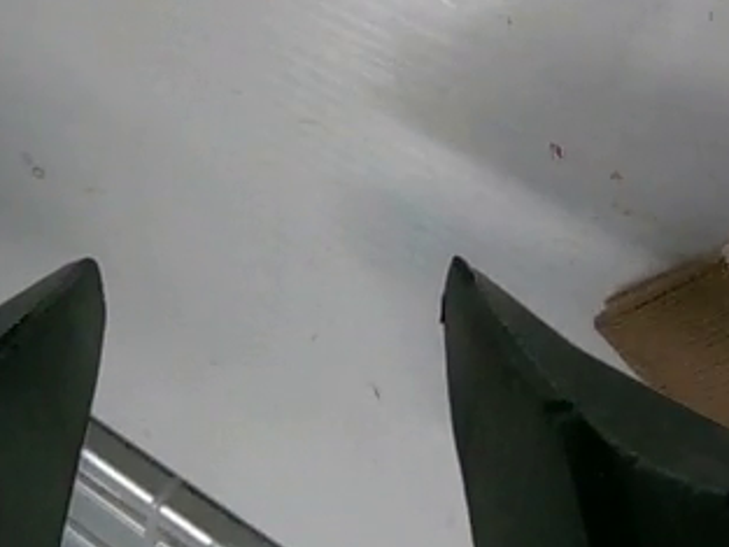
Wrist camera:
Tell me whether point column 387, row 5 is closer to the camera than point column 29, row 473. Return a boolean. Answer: False
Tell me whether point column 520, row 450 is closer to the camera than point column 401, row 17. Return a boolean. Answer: True
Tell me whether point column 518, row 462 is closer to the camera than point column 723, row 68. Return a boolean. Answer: True
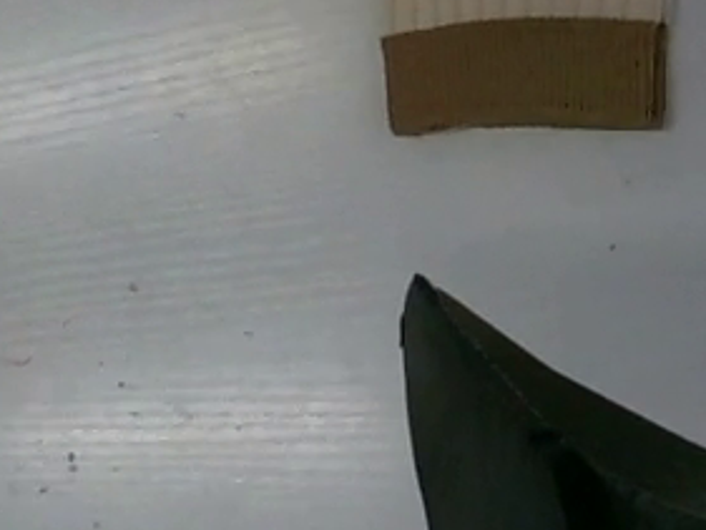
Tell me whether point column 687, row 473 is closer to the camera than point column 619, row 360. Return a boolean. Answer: True
